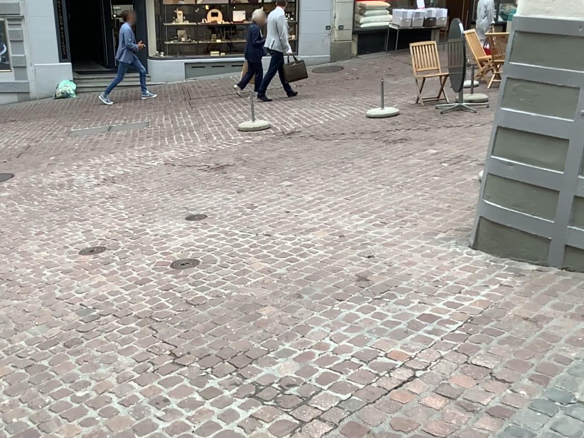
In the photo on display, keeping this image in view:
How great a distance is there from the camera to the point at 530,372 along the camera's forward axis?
2.84 metres

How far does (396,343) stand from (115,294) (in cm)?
177

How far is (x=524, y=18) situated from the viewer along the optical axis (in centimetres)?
393

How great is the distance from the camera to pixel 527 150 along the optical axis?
4.01 meters

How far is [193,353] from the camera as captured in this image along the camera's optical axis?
327cm

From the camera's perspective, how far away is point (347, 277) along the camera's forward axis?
402 centimetres

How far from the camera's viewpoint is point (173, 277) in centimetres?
427

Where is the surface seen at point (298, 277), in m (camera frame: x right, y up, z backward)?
(0.03, -0.34, -4.09)

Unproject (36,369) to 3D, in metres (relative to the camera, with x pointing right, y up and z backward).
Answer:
(-1.22, -0.72, -3.25)

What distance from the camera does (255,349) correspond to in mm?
3250

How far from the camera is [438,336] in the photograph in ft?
10.5

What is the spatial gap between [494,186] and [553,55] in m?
0.82

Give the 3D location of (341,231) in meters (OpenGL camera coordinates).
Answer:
(0.34, -0.09, -4.85)

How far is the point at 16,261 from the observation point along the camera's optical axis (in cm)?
483

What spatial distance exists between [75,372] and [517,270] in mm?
2367
